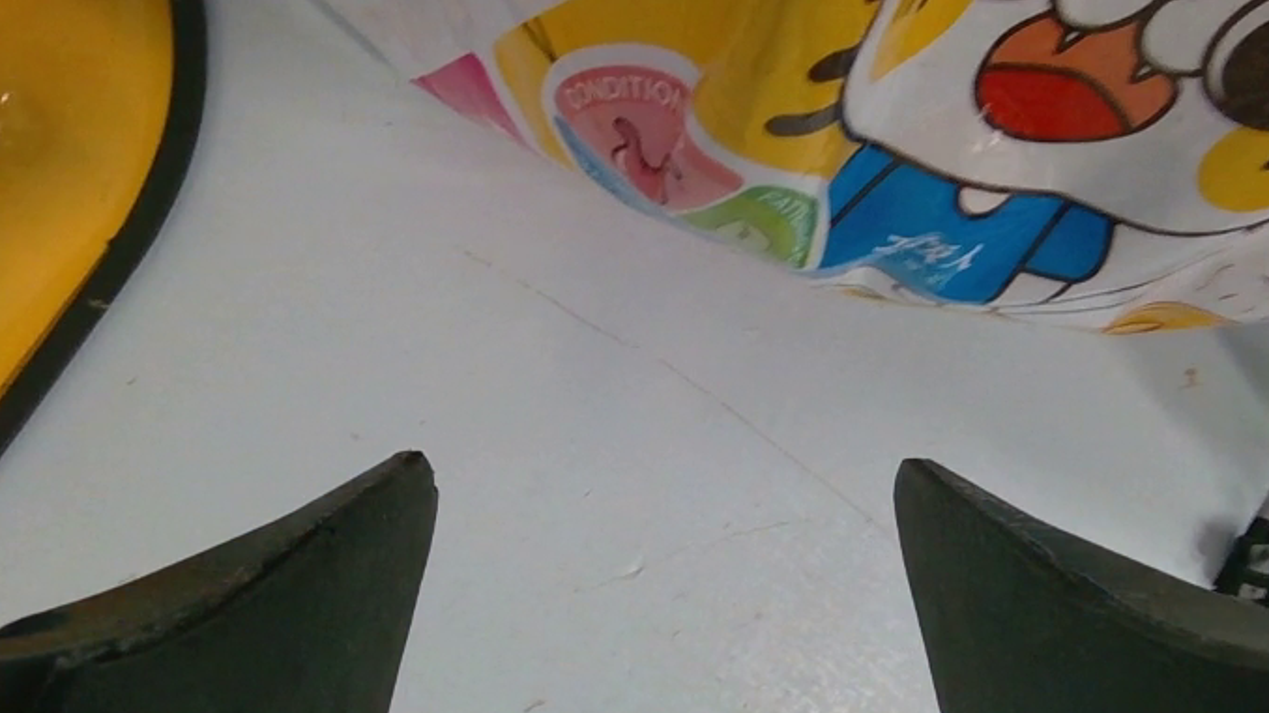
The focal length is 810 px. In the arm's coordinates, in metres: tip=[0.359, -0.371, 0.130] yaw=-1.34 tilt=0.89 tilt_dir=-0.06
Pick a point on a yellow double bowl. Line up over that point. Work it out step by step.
Yellow double bowl: pixel (17, 163)
Where the gripper would land: (540, 418)
Offset right in the picture ≈ -0.128 m
Offset up in the picture ≈ 0.067 m
Picture right, in the arm's axes = (cos(yaw), sin(yaw)) = (cos(-1.34), sin(-1.34)) = (0.229, -0.973)
Picture up, in the arm's axes = (-sin(yaw), cos(yaw)) = (0.973, 0.229)
Move = offset right × picture right + offset up × picture up = -0.128 × (0.229, -0.973) + 0.067 × (0.973, 0.229) = (0.036, 0.140) m
Goal = tip + move = (0.359, -0.371) + (0.036, 0.140) = (0.395, -0.231) m
Length of the move = √(0.036² + 0.140²) = 0.145 m
Lined up already (within 0.02 m)? 0.145 ≥ 0.02, so no
